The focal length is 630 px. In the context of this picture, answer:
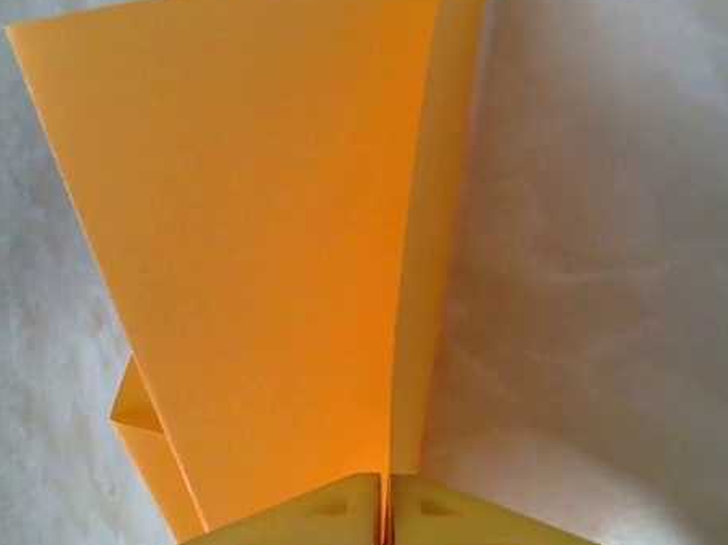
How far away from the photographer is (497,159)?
0.112 meters

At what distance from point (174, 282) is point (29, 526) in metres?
0.306

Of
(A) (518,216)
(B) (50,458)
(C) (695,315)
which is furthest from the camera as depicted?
(B) (50,458)

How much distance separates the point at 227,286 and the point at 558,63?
0.066 meters

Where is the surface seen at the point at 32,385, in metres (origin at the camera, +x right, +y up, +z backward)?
(-0.168, -0.057, -0.324)

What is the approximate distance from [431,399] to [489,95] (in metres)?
0.059

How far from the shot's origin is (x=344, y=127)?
98 millimetres

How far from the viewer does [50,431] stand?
0.306 meters

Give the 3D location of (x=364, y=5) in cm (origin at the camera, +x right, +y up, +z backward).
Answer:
(0.0, 4.0, -9.4)

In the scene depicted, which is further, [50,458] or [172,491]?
[50,458]

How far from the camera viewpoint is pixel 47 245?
0.296m

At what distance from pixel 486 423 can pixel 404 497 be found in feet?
0.130

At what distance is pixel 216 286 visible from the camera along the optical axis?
0.106m

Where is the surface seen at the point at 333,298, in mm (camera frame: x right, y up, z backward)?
(-5, -4, -104)

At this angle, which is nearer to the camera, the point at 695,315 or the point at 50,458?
the point at 695,315

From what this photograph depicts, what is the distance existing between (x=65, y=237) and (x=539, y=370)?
0.238 metres

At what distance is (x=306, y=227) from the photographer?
0.335ft

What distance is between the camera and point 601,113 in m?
0.097

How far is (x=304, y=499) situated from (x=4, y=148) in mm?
334

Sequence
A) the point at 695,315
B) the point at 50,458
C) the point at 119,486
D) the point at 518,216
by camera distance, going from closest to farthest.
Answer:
the point at 695,315 < the point at 518,216 < the point at 119,486 < the point at 50,458

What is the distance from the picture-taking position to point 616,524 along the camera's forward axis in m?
0.099

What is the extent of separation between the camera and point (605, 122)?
3.82 inches
